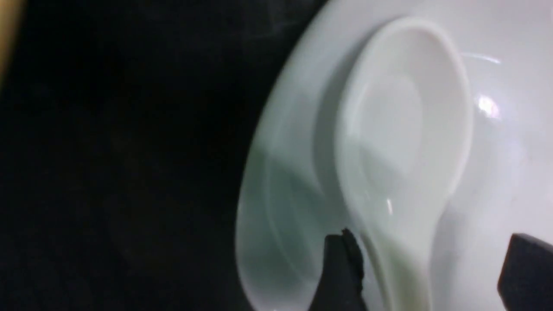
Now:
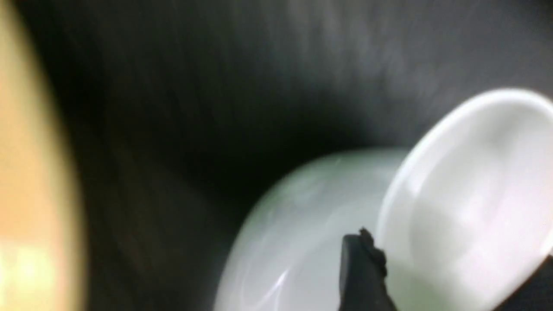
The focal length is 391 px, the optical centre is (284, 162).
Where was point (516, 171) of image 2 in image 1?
out of view
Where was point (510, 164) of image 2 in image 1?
out of view
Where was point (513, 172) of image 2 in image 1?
out of view
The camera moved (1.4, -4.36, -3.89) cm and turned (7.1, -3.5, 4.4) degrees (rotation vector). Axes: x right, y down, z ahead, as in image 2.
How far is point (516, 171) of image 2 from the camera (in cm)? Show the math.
Same point in image 1: out of view, so can't triangulate
Depth by eye ~ 12.6 cm
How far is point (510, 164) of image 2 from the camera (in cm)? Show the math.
Same point in image 1: out of view, so can't triangulate
Depth by eye ~ 12.6 cm
